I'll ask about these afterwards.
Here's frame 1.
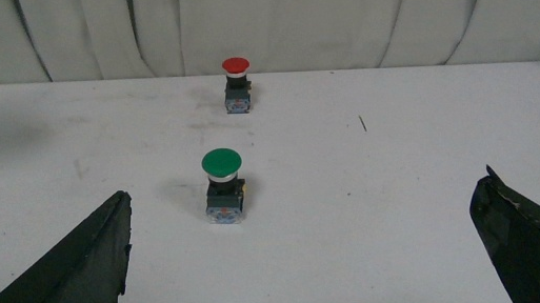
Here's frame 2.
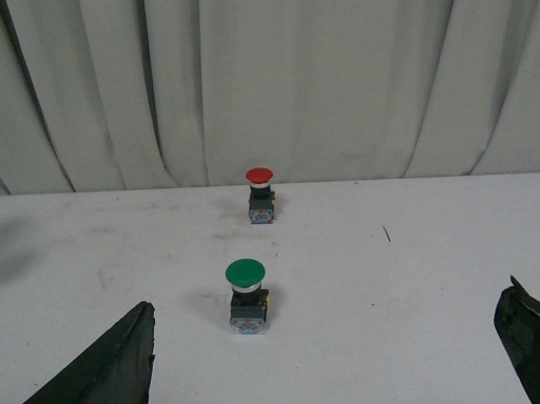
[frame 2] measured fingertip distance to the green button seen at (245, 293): 11.9 in.
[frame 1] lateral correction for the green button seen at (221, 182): Left.
